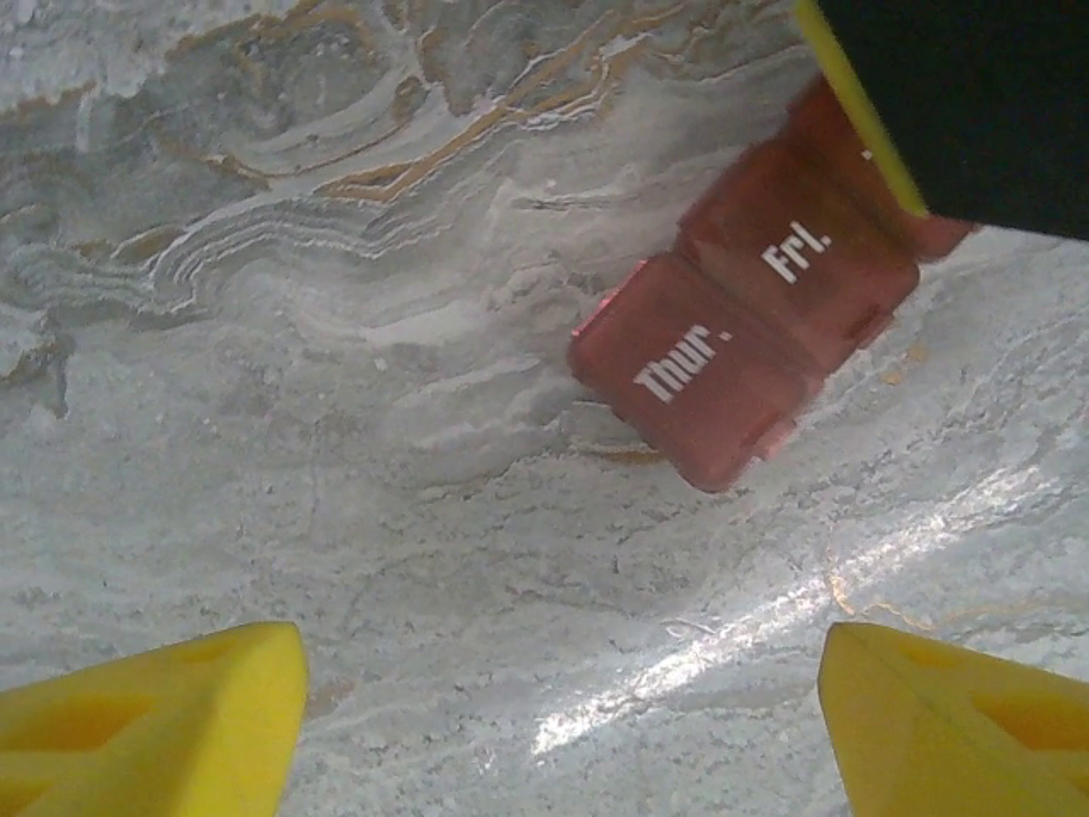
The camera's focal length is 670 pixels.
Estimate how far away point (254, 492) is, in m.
0.148
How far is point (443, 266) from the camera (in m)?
0.144
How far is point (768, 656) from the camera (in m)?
0.148
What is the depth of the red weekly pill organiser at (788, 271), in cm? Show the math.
True span ~ 3.8 cm
Opposite edges: (685, 216), (842, 362)
Span in the image = sqrt((842 - 685)**2 + (362 - 216)**2) = 214 px
Depth = focal length * true span / span in the image = 670 * 3.8 / 214 = 11.9 cm
